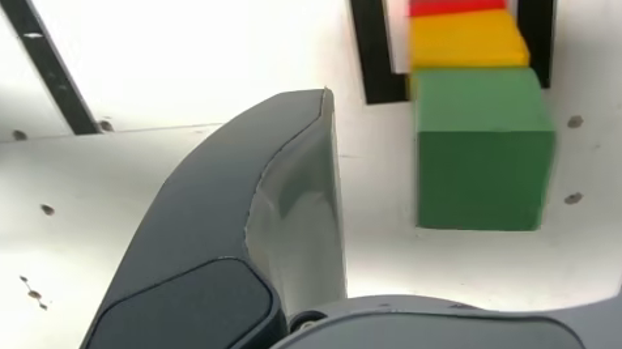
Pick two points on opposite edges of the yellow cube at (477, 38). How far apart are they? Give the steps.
Actual size ≈ 4.0 cm
Endpoints: (411, 41), (522, 37)
Size in pixels = sqrt((522 - 411)^2 + (41 - 37)^2) = 111 px
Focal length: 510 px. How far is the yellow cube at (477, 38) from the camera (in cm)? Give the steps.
Distance = focal length * actual size / size in pixels = 510 * 4.0 / 111 = 18.4 cm
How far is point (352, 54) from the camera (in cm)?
26.9
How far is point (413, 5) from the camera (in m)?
0.210
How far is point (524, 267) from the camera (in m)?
0.346
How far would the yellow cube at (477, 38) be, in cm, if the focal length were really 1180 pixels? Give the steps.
Distance = focal length * actual size / size in pixels = 1180 * 4.0 / 111 = 42.5 cm
